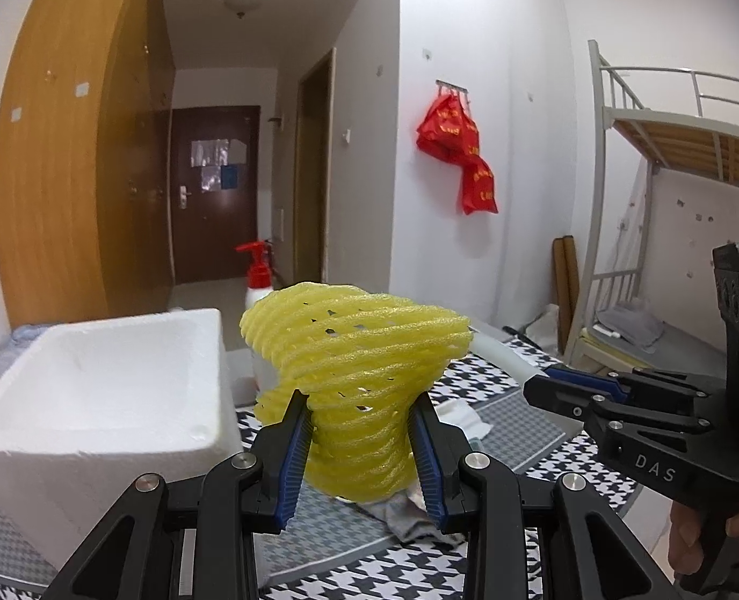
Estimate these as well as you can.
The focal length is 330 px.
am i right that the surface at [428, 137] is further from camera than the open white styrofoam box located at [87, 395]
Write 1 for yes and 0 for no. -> 1
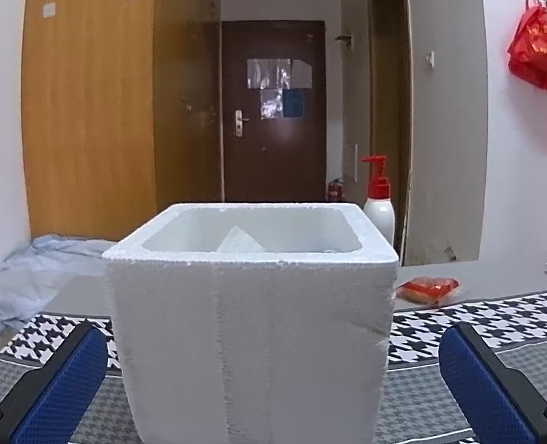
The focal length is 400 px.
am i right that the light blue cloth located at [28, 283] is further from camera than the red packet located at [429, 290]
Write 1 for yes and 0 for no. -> 1
